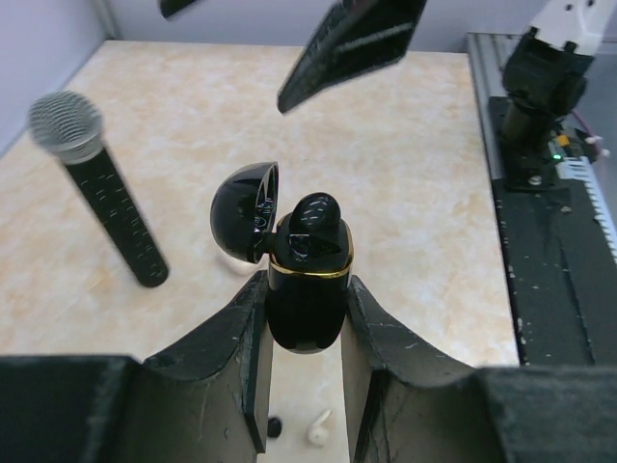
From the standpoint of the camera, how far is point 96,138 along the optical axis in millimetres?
320

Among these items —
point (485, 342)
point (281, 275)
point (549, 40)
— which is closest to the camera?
point (281, 275)

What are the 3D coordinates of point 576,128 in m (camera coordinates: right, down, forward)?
(0.389, -0.149, 0.601)

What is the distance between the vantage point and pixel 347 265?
10.9 cm

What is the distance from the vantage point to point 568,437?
1.18 inches

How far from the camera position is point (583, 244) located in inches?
18.68

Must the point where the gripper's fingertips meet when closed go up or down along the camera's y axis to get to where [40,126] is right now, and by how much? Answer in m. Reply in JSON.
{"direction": "up", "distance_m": 0.095}

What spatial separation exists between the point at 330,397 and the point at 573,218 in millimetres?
360

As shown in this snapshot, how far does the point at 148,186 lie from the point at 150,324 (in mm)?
212

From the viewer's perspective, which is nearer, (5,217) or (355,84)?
(5,217)

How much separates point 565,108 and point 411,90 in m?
0.26

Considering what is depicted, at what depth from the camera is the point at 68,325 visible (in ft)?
1.44

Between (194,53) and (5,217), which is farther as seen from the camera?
(194,53)

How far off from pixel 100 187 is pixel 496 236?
16.74 inches

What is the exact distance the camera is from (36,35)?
69.5 centimetres

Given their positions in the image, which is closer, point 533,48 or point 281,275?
point 281,275

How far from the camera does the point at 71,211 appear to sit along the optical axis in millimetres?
544

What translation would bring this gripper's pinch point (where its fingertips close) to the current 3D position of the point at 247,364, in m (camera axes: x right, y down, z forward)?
(-0.011, 0.008, -0.065)

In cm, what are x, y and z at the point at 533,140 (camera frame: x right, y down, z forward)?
(29.7, -12.0, 54.9)

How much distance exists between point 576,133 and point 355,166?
1.063 feet

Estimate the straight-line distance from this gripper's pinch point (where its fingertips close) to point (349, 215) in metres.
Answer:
0.38

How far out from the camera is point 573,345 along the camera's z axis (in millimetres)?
404

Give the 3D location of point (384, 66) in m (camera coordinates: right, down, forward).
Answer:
(0.041, -0.091, 0.228)

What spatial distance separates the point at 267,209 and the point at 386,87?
63.2 centimetres

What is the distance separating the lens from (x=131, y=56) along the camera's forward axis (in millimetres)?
792

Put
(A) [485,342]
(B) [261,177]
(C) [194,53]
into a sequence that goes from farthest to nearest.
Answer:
(C) [194,53] → (A) [485,342] → (B) [261,177]

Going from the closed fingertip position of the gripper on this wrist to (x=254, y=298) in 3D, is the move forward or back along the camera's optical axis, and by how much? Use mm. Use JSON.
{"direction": "back", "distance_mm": 35}
